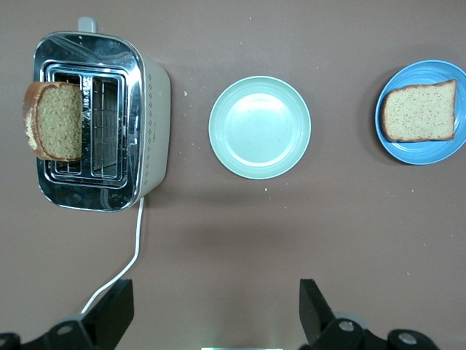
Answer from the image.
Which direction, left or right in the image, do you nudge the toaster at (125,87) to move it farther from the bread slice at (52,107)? right
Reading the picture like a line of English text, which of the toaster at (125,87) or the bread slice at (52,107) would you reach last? the toaster
